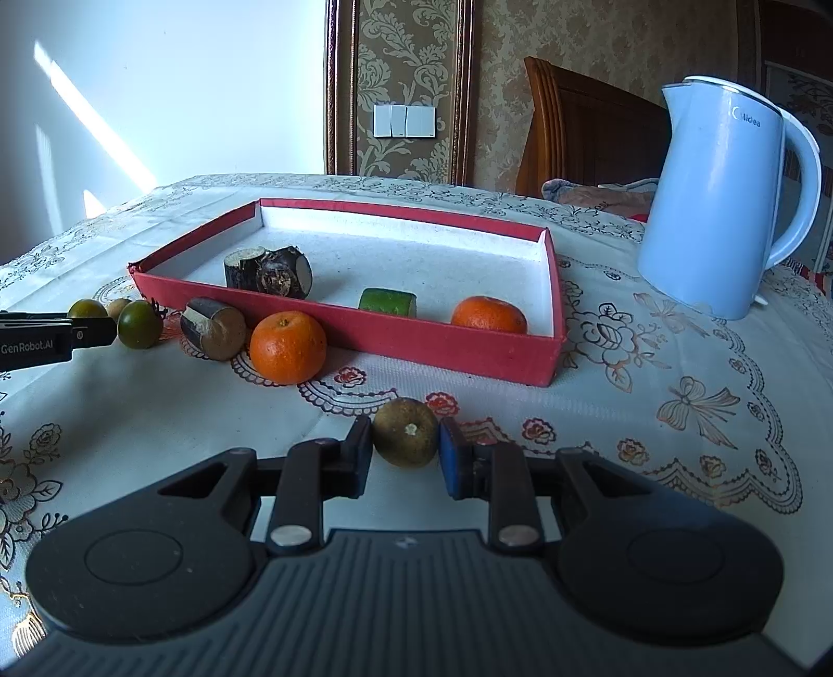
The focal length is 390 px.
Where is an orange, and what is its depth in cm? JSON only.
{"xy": [490, 315], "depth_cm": 21.1}
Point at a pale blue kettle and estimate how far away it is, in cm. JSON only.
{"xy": [724, 198], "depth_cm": 25.3}
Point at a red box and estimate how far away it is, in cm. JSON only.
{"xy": [469, 354], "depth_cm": 20.8}
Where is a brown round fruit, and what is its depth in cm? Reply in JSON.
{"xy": [406, 431], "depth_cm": 13.1}
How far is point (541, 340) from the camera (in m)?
0.191
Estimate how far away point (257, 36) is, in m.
0.714
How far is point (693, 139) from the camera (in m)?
0.261
